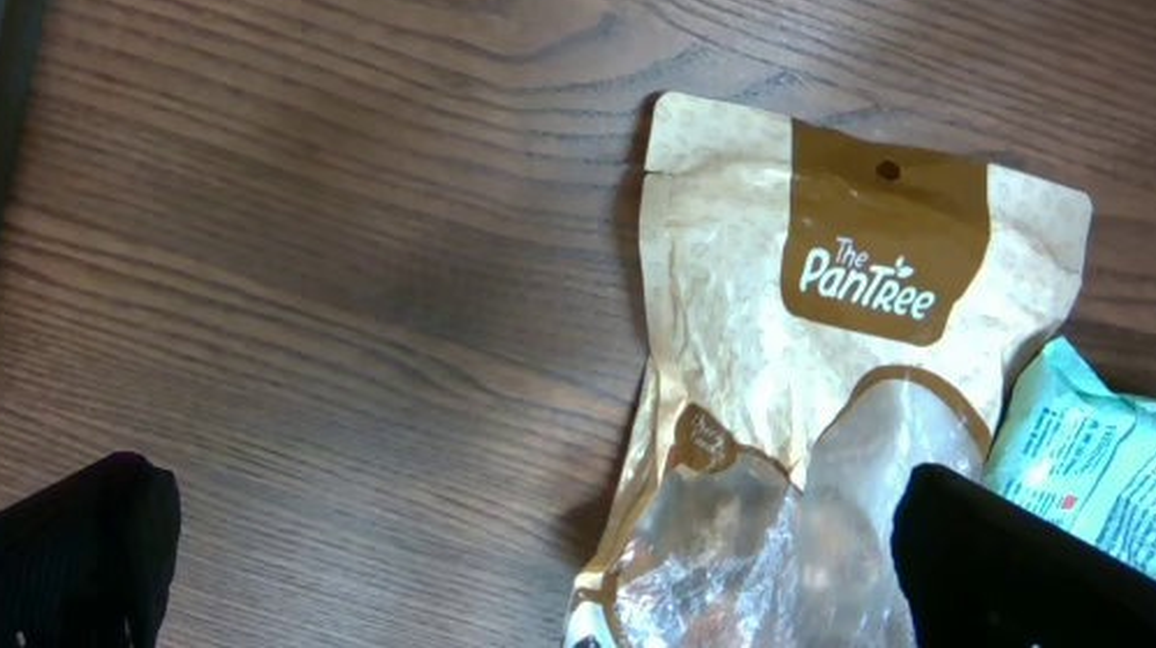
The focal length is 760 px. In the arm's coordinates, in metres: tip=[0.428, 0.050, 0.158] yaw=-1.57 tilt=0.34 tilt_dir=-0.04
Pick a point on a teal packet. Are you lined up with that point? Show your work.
Teal packet: at (1129, 466)
Where the gripper would land: (518, 276)
Gap right in the picture ≈ 0.197 m
Gap up in the picture ≈ -0.055 m
Picture right, in the arm's axes = (cos(yaw), sin(yaw)) = (cos(-1.57), sin(-1.57)) = (0.001, -1.000)
Picture up, in the arm's axes = (-sin(yaw), cos(yaw)) = (1.000, 0.001)
Move = gap right · picture right + gap up · picture up = 0.197 · (0.001, -1.000) + (-0.055) · (1.000, 0.001) = (-0.055, -0.197) m
Target = tip + move = (0.428, 0.050) + (-0.055, -0.197) = (0.373, -0.147) m
Distance to move = √((-0.055)² + (-0.197)²) = 0.205 m
Lined up (within 0.02 m)? 0.205 ≥ 0.02, so no
